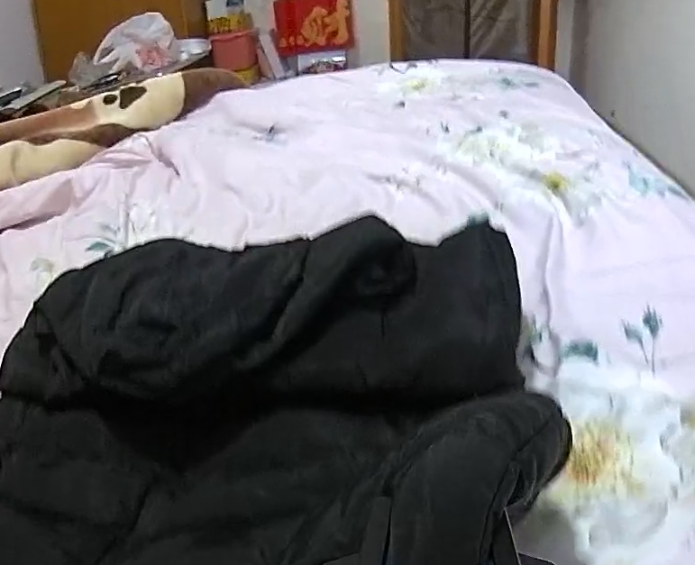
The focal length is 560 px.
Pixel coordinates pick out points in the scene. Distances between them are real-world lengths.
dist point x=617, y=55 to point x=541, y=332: 2272 millimeters.
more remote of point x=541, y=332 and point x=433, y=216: Point x=433, y=216.
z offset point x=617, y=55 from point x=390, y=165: 1333 millimeters.
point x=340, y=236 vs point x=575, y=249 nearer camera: Point x=340, y=236.
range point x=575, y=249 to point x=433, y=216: 198 millimeters.
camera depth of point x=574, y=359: 407 millimeters.
